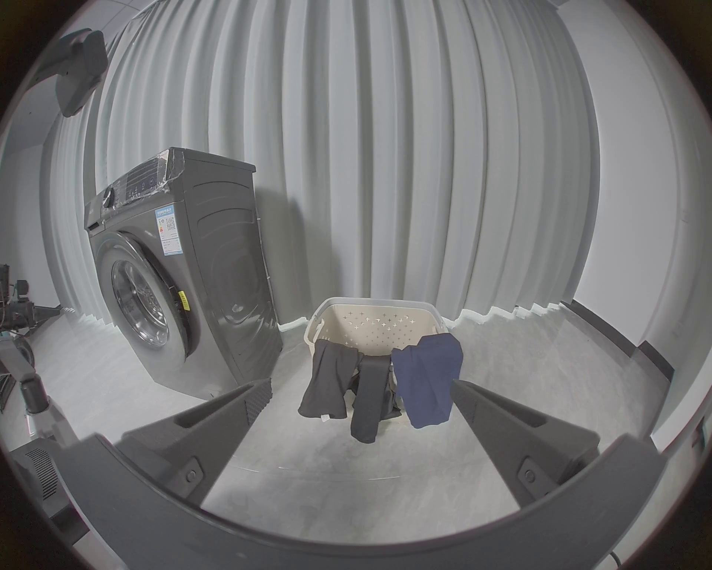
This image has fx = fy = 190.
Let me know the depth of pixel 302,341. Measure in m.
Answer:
It's roughly 0.968m from the lens.
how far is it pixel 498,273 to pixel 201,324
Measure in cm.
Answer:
My estimate is 135.3cm.
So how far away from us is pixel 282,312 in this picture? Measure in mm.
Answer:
That's 1033mm.
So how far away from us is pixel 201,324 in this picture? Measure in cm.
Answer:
Roughly 41.4cm.
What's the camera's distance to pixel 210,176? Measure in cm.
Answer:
Somewhere near 38.5cm.
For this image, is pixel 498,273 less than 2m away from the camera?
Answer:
Yes.
